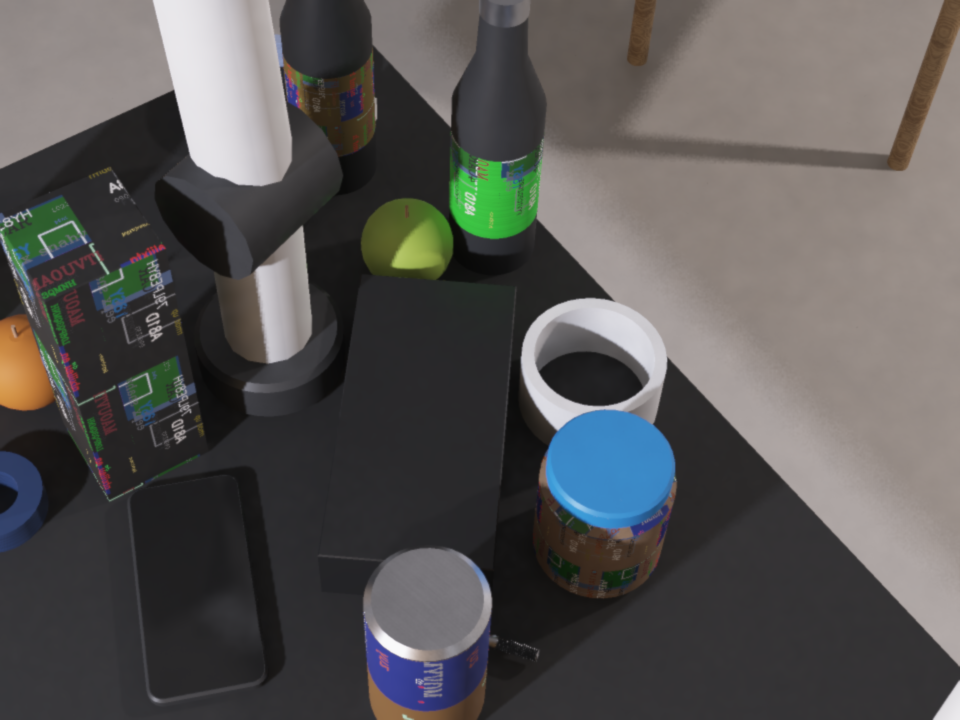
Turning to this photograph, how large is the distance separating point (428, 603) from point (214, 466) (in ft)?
0.785

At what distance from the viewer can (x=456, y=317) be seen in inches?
39.54

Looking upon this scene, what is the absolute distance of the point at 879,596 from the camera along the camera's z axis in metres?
0.950

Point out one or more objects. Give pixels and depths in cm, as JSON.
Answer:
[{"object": "box", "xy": [107, 329], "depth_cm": 85.0}]

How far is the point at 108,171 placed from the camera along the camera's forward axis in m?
0.857

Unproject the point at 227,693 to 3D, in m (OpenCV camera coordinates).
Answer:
(-0.144, 0.190, 0.899)

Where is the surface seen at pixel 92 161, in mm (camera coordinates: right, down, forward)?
(-279, -143, 1133)

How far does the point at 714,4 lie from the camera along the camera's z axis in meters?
2.233

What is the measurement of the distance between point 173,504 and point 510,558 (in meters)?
0.209

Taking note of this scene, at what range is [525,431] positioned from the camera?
1.011 meters

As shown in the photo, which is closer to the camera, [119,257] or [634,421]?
[119,257]

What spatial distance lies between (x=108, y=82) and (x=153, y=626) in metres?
1.341

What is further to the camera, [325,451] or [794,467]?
[794,467]

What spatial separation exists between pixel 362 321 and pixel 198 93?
0.234 m

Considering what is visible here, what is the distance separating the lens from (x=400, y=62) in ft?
7.048

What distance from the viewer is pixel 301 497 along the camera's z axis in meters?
0.978

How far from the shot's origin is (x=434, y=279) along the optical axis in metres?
1.056

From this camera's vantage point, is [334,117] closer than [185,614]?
No
